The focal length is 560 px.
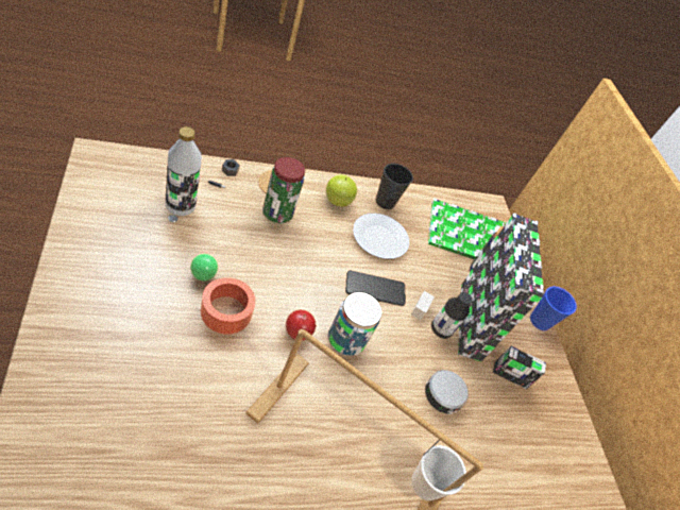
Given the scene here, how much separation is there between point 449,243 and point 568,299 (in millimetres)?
312

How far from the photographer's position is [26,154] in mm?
2203

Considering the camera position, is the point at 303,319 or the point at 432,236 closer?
the point at 303,319

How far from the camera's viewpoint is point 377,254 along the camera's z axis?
4.430 ft

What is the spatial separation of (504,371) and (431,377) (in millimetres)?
184

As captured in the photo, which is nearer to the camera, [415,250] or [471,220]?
[415,250]

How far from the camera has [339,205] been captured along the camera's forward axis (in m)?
1.412

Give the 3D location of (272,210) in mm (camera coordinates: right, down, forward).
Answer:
(-157, -103, 1309)

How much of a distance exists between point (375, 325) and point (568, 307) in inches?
20.50

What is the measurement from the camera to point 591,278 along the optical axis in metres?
1.354

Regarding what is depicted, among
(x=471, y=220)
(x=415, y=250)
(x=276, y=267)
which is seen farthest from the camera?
(x=471, y=220)

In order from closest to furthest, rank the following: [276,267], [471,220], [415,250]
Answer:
[276,267]
[415,250]
[471,220]

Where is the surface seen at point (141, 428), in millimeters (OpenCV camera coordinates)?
(-338, 297, 961)

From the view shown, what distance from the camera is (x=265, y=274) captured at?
1.238 m

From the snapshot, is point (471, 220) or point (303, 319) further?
point (471, 220)

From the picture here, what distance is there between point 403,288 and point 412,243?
160 millimetres

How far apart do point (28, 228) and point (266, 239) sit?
1164 mm

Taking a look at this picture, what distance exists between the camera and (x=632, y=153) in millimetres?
1264

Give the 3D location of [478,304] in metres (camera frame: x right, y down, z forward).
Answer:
(0.300, 0.107, 1.218)

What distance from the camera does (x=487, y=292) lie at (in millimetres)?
1191

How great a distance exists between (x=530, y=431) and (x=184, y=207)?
0.887m

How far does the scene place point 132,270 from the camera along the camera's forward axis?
115.3 centimetres

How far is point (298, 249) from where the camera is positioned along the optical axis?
4.298ft
